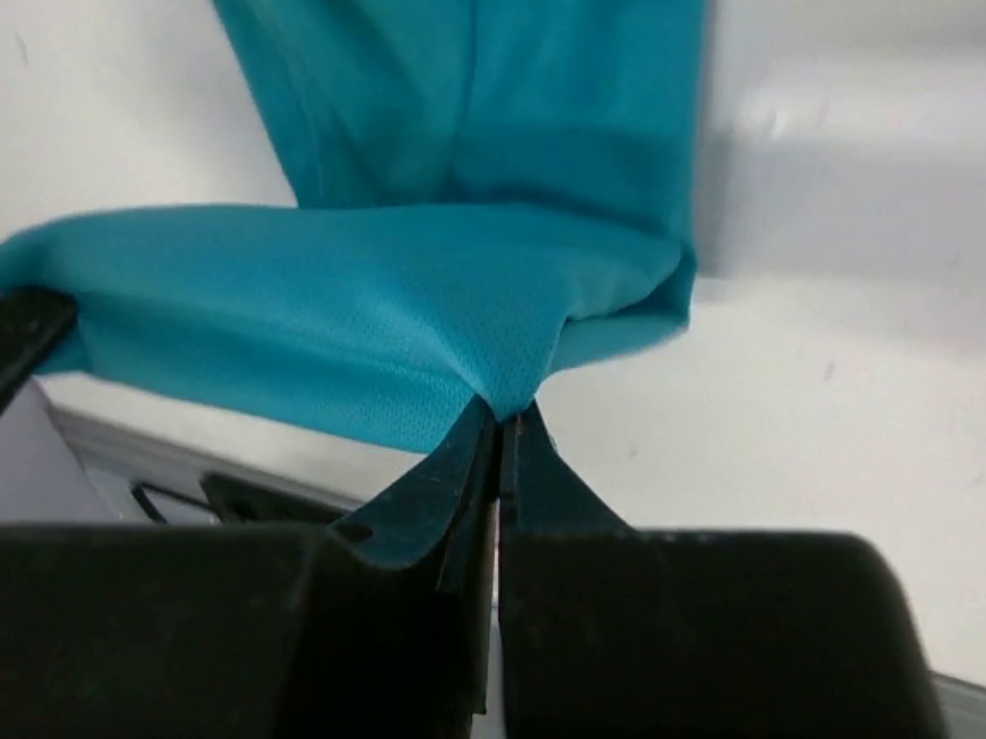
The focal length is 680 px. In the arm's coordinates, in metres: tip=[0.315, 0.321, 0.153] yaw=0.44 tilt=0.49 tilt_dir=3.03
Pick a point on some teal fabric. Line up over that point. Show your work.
Teal fabric: pixel (474, 81)
Where the gripper would land: (591, 288)
Offset right in the image ≈ -0.075 m
Offset up in the image ≈ 0.030 m
Image right, in the arm's axes = (cos(yaw), sin(yaw)) = (cos(0.44), sin(0.44)) = (0.905, 0.426)
Image up, in the arm's axes = (-sin(yaw), cos(yaw)) = (-0.426, 0.905)
Move = offset right × image right + offset up × image up = -0.075 × (0.905, 0.426) + 0.030 × (-0.426, 0.905) = (-0.081, -0.005) m
Goal = tip + move = (0.315, 0.321) + (-0.081, -0.005) = (0.234, 0.316) m
Distance to move = √((-0.081)² + (-0.005)²) = 0.081 m
Already lined up (within 0.02 m)? 0.081 ≥ 0.02, so no
